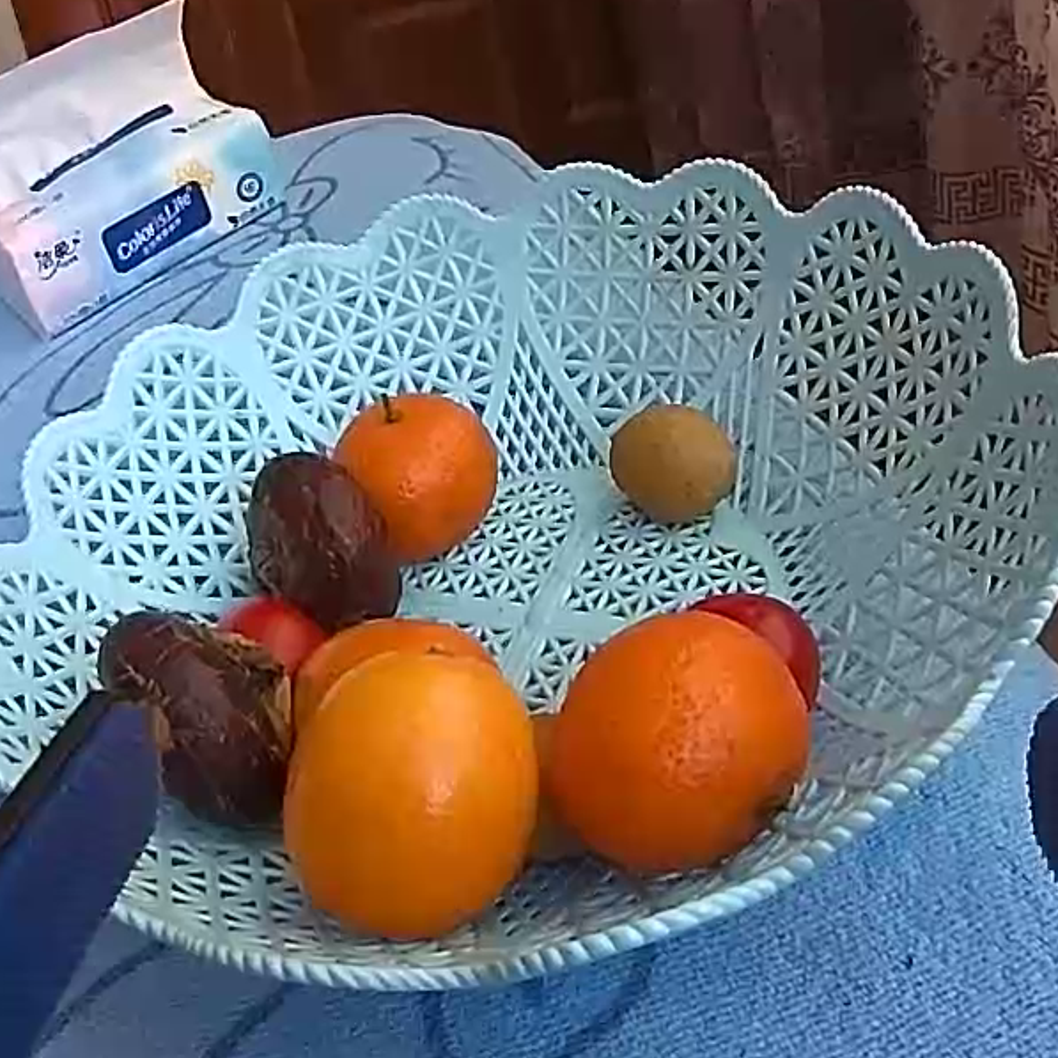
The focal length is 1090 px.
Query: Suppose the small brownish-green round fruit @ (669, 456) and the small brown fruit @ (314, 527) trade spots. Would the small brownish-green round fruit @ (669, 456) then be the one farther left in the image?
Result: Yes.
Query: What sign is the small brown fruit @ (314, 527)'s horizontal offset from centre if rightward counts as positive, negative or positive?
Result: Negative.
